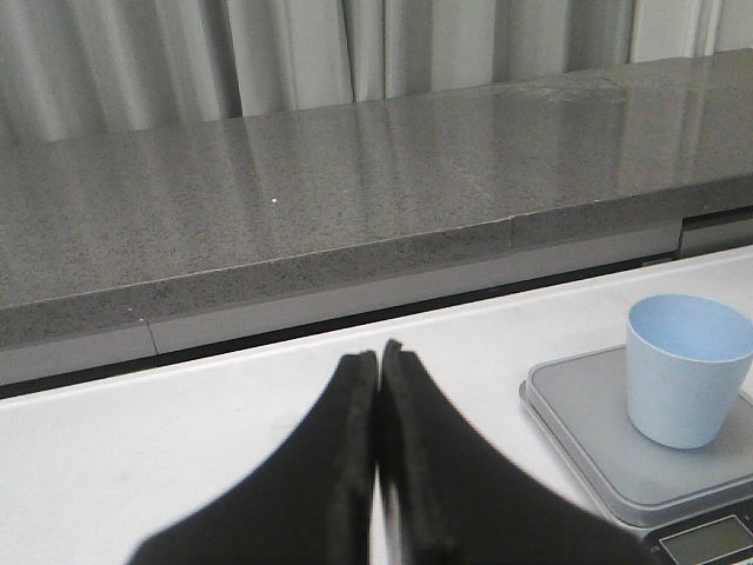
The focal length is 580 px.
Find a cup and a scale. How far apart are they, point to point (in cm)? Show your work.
Cup: pixel (688, 344), depth: about 40.0 cm
Scale: pixel (686, 499), depth: about 35.7 cm
Gap in the image plane: about 9.2 cm
Depth gap = 40.0 - 35.7 = 4.3 cm
Total distance = sqrt(gap in the image plane^2 + depth gap^2) = sqrt(9.2^2 + 4.3^2) = 10.2 cm
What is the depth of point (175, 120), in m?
1.085
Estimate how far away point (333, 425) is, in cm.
8.8
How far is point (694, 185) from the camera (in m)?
0.627
